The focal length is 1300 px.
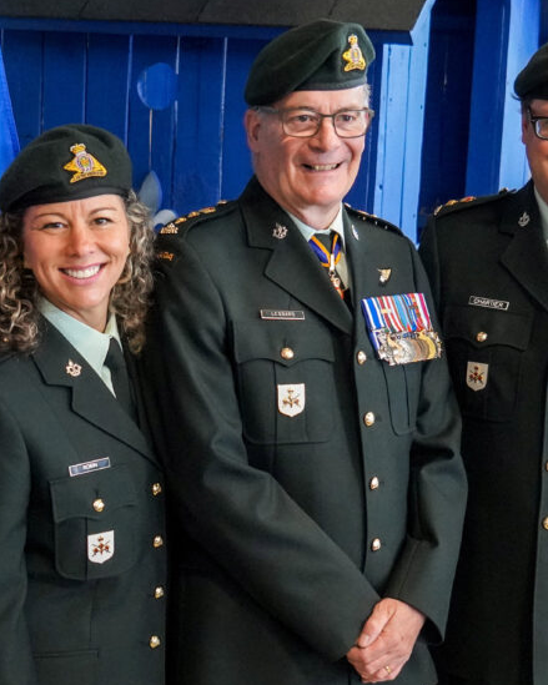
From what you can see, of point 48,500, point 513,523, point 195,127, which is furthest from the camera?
point 195,127

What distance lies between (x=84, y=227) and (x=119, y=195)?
0.29 ft

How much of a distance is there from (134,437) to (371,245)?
1.60 feet

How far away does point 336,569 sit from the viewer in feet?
5.96

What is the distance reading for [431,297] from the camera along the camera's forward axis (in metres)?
2.05

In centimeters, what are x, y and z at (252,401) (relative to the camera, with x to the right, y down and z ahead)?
(-3, 8, 185)

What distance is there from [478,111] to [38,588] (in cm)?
273

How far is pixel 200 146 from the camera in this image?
335cm

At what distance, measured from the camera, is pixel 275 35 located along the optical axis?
3.13m

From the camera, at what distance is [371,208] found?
10.5 feet

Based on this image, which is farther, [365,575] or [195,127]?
[195,127]

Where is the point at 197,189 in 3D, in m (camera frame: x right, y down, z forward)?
(-0.20, -0.40, 3.39)

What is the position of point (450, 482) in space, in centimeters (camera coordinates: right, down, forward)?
(27, 21, 196)

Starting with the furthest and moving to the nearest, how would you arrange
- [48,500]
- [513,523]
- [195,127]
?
[195,127]
[513,523]
[48,500]

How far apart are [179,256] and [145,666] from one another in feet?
1.94

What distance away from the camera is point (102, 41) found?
11.3 feet

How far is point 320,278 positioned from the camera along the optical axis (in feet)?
6.23

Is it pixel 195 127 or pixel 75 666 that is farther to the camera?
pixel 195 127

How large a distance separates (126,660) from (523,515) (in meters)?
0.65

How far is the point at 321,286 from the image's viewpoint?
1899 mm

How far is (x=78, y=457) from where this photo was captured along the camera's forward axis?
1722mm

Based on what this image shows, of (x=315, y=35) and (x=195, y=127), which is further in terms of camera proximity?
(x=195, y=127)

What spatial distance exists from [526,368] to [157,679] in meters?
0.72
